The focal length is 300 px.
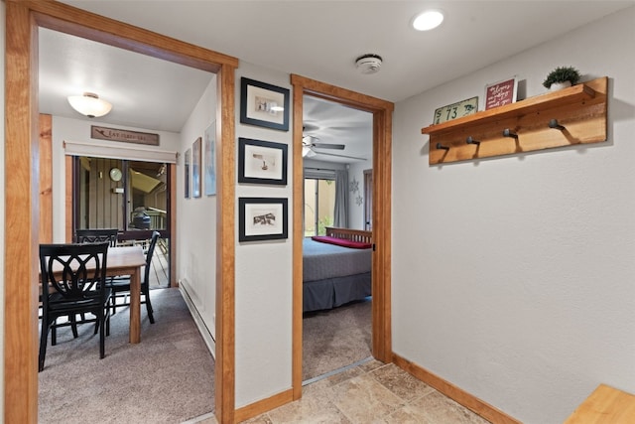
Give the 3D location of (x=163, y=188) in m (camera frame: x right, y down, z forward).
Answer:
(-2.43, -0.37, 4.71)

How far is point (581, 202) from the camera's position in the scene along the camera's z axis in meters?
1.49

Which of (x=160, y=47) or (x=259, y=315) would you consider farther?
(x=259, y=315)

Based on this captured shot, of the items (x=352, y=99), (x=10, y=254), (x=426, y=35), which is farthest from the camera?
(x=352, y=99)

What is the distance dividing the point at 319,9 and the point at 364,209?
6.05m

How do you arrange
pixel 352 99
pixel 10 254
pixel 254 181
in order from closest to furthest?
pixel 10 254
pixel 254 181
pixel 352 99

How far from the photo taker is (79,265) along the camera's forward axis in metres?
2.47

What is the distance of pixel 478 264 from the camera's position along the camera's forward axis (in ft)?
6.32

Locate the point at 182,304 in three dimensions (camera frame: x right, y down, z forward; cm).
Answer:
(-176, 120, 388)

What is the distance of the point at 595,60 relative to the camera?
4.74 ft

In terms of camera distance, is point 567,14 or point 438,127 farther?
point 438,127

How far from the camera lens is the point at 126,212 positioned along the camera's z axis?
4.56m

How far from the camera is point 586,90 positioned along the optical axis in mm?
1378

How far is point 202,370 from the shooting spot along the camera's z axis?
2369 millimetres

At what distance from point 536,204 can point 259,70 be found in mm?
1819

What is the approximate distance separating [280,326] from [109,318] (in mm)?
2196

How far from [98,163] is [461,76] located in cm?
484

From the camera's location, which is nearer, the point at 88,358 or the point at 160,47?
the point at 160,47

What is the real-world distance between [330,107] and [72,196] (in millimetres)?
3603

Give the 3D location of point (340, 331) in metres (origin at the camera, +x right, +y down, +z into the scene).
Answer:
(0.25, 1.28, 3.21)

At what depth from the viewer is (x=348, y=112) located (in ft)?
12.2

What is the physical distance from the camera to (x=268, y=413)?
1.90m

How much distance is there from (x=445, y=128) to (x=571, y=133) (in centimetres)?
67
